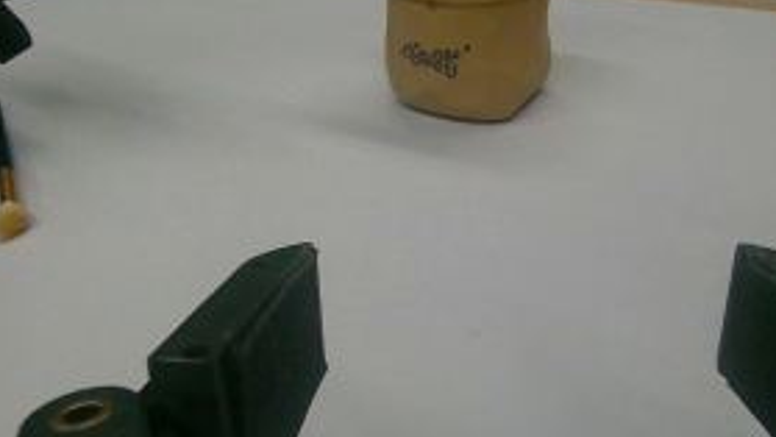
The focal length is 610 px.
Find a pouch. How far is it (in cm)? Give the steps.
Position in the image: (468, 20)
Opposite edges: (388, 22), (546, 22)
Span in pixels = 546 − 388 = 158 px
Actual span ≈ 7.4 cm
Distance from the camera = focal length × actual span / span in pixels = 610 × 7.4 / 158 = 28.6 cm
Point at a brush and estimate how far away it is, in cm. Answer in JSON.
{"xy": [4, 176], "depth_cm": 28.1}
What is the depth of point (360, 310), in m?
0.208
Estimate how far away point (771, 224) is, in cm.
22.7
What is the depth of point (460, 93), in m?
0.286
